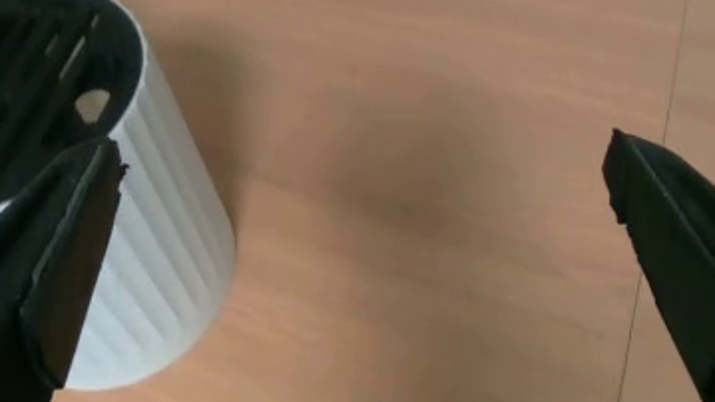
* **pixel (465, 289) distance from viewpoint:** 41.0 centimeters
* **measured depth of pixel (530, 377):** 37.8 centimeters
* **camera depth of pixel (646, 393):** 37.0 centimeters
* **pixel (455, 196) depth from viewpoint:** 45.1 centimeters
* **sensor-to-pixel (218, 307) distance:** 40.3 centimeters
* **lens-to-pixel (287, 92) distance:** 51.2 centimeters
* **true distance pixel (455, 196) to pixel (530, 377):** 13.0 centimeters
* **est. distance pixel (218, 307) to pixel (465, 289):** 15.3 centimeters
